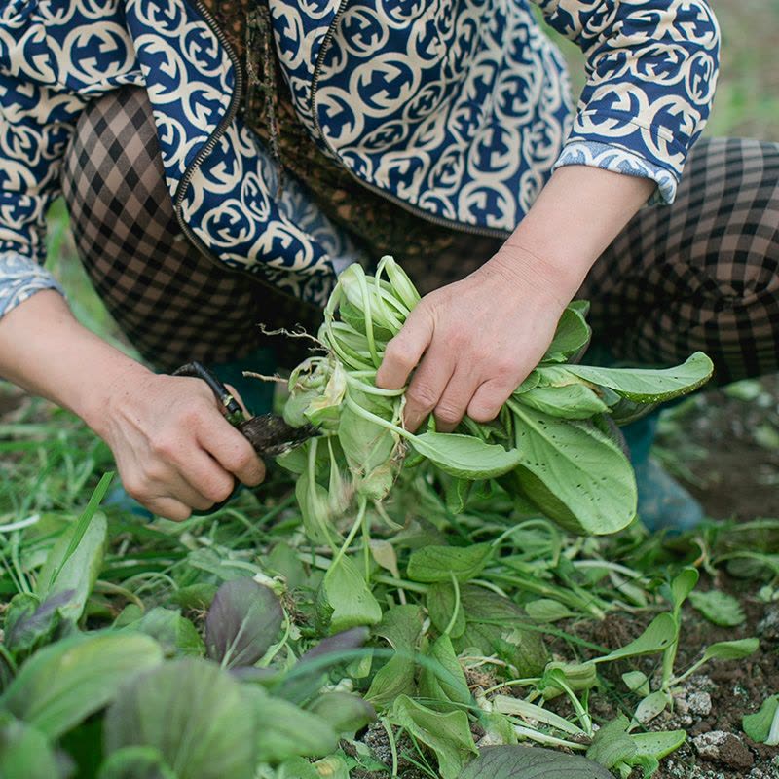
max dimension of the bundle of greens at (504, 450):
29 cm
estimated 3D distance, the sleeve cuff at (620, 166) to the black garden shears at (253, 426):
31 cm
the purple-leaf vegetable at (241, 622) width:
5 cm
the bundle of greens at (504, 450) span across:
17 cm
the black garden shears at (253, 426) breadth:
8 cm
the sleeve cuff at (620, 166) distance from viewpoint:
94 cm
